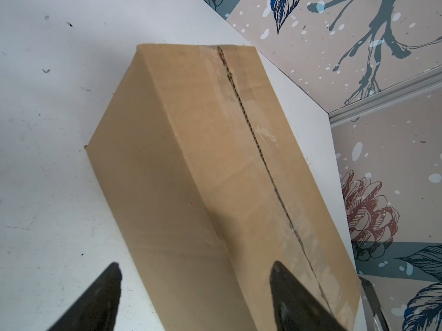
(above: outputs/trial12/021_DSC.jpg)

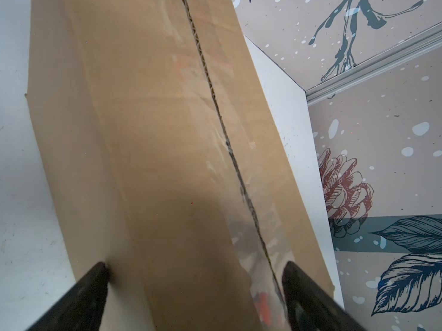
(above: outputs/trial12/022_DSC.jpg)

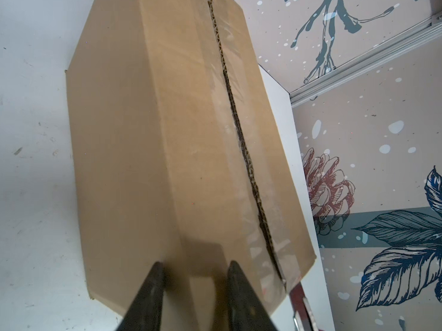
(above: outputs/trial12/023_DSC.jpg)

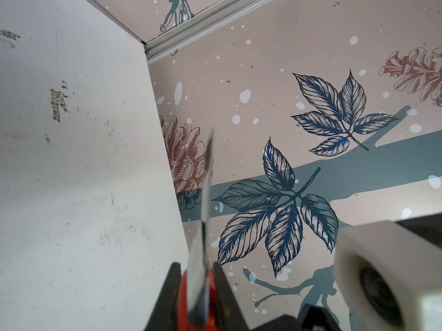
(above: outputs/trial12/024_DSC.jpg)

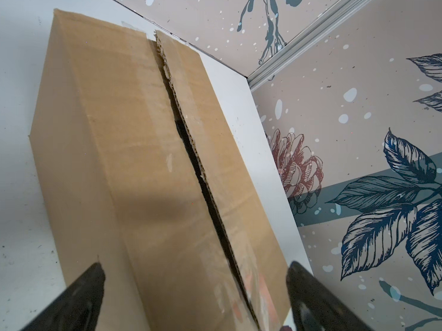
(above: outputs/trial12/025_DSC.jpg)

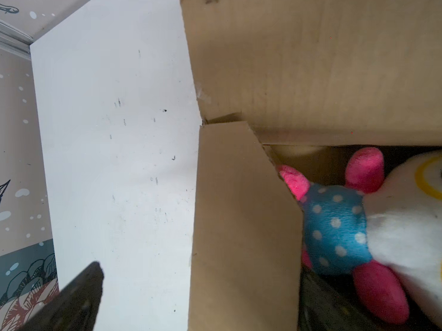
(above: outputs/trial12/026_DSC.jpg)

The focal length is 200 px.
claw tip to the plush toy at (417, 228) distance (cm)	15.4
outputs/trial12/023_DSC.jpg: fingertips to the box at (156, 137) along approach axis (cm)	2.6
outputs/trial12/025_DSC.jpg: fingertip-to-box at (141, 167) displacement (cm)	3.0 to the left, 2.9 up, 4.3 forward
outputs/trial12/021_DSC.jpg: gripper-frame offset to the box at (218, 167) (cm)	1.6 to the right, 2.6 up, 4.6 forward
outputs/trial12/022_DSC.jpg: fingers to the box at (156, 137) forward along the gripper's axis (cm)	1.8
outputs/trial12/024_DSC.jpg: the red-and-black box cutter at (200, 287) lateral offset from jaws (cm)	0.3 to the right
